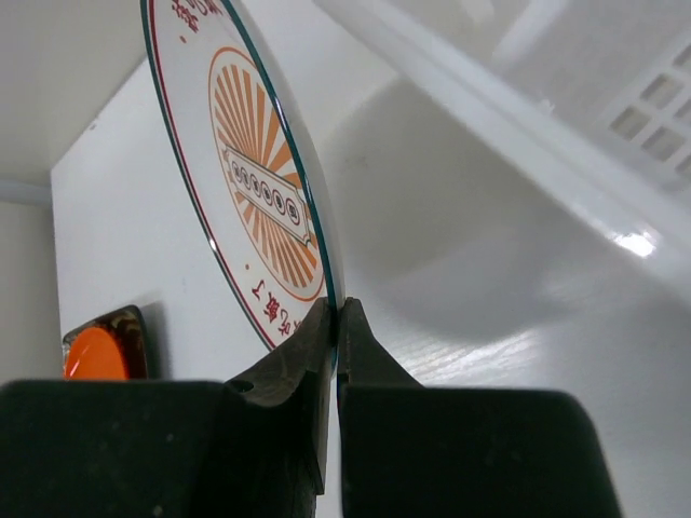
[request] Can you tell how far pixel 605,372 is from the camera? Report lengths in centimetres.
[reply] 22.7 cm
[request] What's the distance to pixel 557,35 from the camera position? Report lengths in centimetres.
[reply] 25.9 cm
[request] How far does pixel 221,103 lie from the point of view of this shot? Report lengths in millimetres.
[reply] 201 mm
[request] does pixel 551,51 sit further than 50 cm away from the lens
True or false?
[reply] false
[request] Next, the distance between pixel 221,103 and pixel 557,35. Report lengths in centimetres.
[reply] 20.7 cm
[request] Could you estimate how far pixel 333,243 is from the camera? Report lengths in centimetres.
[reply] 14.1 cm
